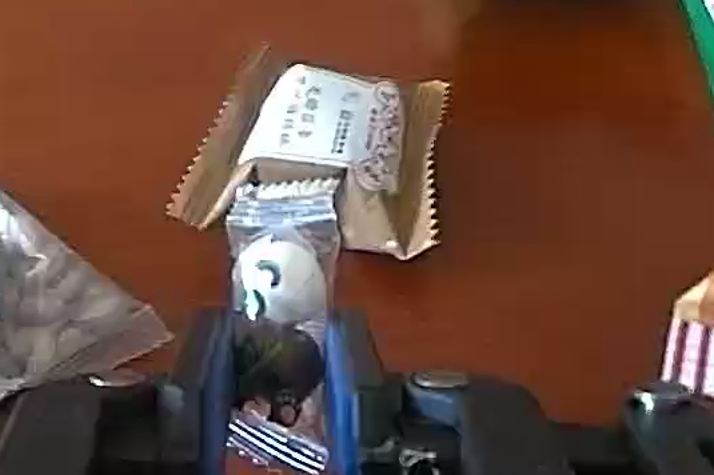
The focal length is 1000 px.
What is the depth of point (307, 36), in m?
0.328
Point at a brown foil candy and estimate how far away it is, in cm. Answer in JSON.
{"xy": [292, 120], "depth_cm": 25.0}
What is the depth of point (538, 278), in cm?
23.9
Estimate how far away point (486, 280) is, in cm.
24.0
